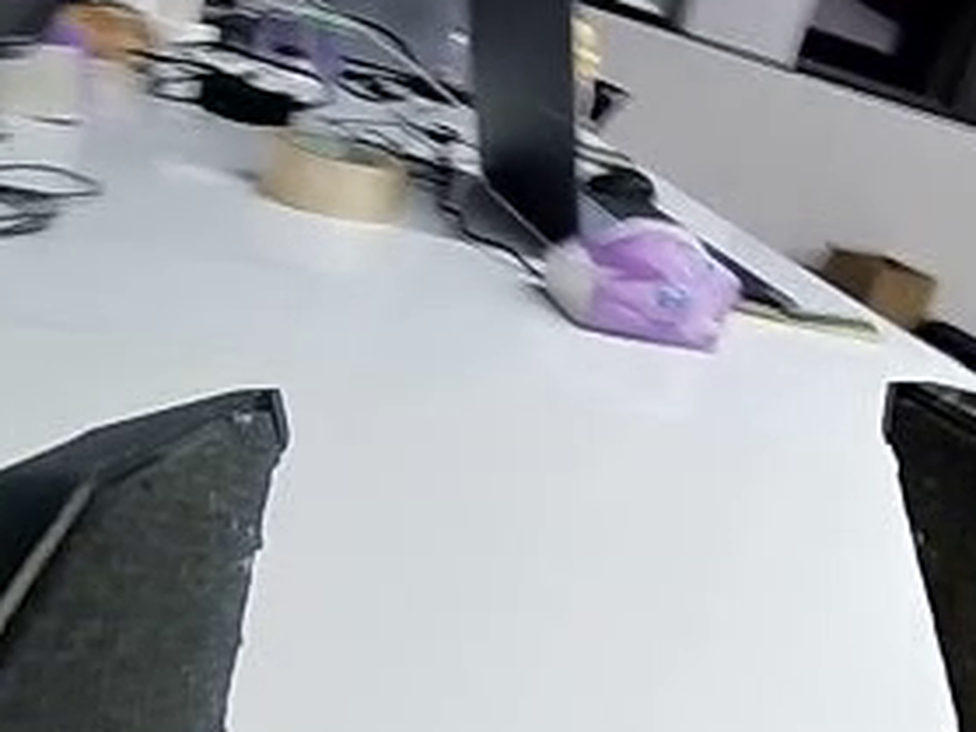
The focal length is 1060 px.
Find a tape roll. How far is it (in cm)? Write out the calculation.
Location: (320, 173)
Opposite edges: (270, 159), (404, 198)
Apparent size = √((404 - 270)² + (198 - 159)²) = 140 px
Real size ≈ 10.8 cm
Depth = focal length × real size / apparent size = 1060 × 10.8 / 140 = 81.8 cm
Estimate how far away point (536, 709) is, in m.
0.337
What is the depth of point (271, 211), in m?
0.786
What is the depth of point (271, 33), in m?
1.361
